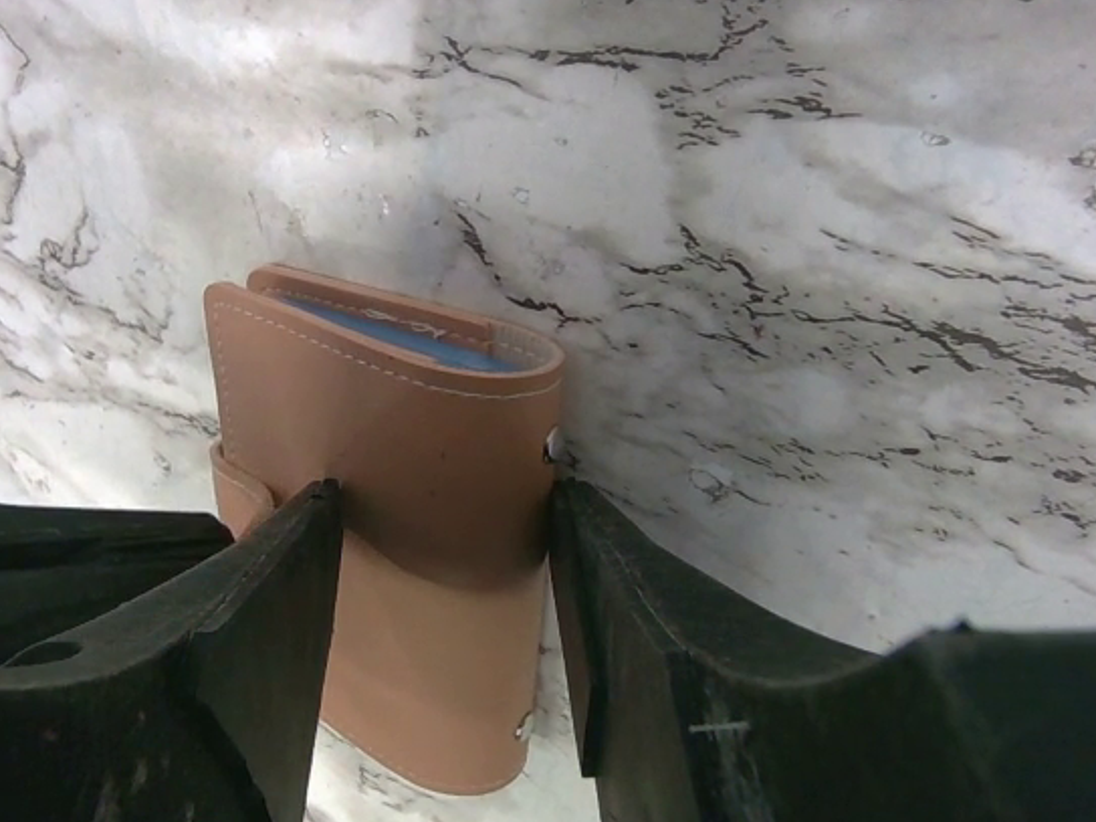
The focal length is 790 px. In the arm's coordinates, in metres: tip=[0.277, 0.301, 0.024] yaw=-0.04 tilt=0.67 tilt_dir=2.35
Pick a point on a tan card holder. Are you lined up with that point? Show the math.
Tan card holder: at (336, 382)
Where the gripper would land if lowered straight down: (451, 501)
Gap right in the picture ~ -0.016 m
Gap up in the picture ~ 0.025 m
Picture right, in the arm's axes = (cos(yaw), sin(yaw)) = (cos(-0.04), sin(-0.04)) = (0.999, -0.040)
Picture up, in the arm's axes = (-sin(yaw), cos(yaw)) = (0.040, 0.999)
Move = gap right * picture right + gap up * picture up = -0.016 * (0.999, -0.040) + 0.025 * (0.040, 0.999) = (-0.015, 0.026) m
Goal = tip + move = (0.277, 0.301) + (-0.015, 0.026) = (0.262, 0.327) m
Length of the move = sqrt((-0.015)**2 + 0.026**2) = 0.030 m
Lined up (within 0.02 m)? 0.030 >= 0.02, so no
